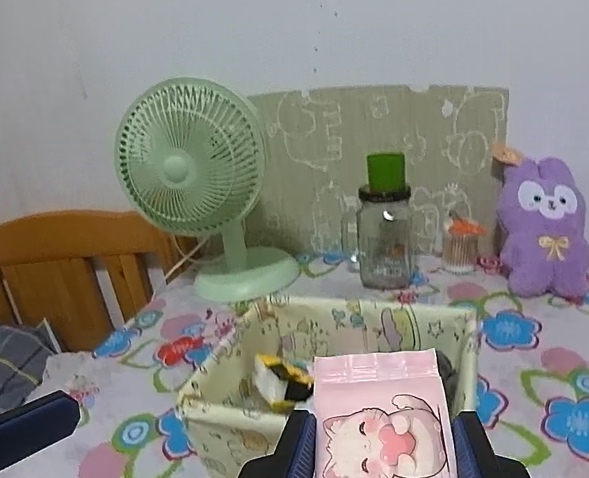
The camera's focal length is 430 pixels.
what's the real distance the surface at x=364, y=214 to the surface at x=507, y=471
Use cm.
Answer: About 51.5cm
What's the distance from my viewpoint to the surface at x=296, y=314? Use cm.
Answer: About 39.0cm
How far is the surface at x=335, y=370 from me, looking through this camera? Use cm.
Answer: About 12.8cm
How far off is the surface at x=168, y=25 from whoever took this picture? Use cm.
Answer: About 70.5cm
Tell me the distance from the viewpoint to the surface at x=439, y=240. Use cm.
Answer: About 69.7cm
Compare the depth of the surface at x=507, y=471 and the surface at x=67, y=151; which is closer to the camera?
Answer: The surface at x=507, y=471
